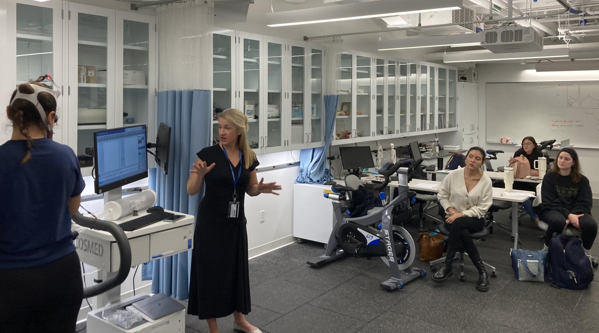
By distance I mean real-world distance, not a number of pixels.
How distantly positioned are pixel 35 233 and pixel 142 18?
7.72ft

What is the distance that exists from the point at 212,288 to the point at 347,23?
13.8ft

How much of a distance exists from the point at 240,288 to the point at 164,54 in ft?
6.08

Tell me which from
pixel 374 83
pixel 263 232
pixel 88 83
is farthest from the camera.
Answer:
pixel 374 83

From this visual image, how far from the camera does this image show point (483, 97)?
32.7 feet

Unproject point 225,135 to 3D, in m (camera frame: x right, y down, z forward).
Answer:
(-0.47, -0.19, 3.17)

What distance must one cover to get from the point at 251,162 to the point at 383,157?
4597 mm

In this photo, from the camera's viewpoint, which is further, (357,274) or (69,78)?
(357,274)

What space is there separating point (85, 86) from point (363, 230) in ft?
8.62

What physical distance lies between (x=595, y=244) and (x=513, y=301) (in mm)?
2368

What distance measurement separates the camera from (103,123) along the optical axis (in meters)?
3.57

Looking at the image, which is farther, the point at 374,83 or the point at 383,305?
the point at 374,83

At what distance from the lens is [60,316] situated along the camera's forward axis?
72.6 inches

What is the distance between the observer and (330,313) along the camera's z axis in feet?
12.6

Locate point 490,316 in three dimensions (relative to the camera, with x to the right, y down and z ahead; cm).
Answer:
(145, 114, 380)

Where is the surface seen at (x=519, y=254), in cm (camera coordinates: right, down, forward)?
(202, 81, 460)

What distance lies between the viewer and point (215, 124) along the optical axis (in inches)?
175

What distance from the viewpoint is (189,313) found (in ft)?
10.8

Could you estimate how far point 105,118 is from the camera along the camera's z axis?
3572 mm

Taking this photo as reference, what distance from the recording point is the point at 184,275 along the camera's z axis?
392 centimetres

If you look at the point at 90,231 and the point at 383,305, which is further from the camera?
the point at 383,305

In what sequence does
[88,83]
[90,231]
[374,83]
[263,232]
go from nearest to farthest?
1. [90,231]
2. [88,83]
3. [263,232]
4. [374,83]

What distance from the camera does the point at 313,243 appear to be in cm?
573
